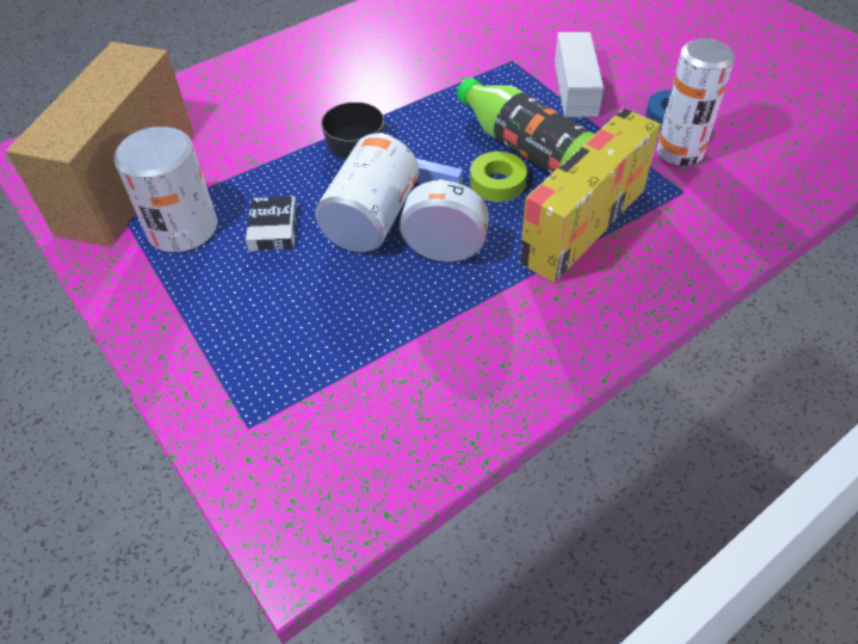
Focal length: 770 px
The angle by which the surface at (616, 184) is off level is 90 degrees.
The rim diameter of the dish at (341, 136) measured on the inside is 2.8 in.
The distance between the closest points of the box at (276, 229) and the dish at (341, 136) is 3.5 in.
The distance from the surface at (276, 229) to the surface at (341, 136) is 7.0 in.
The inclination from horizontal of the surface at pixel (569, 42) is 0 degrees.
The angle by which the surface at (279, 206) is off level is 0 degrees.
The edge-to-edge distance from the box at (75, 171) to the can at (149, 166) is 1.0 in.
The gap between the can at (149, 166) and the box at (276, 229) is 1.5 in.
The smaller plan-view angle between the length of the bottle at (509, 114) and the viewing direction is 41 degrees.
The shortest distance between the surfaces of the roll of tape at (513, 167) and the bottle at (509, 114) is 0.3 in.
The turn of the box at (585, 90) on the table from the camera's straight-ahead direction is 2 degrees.
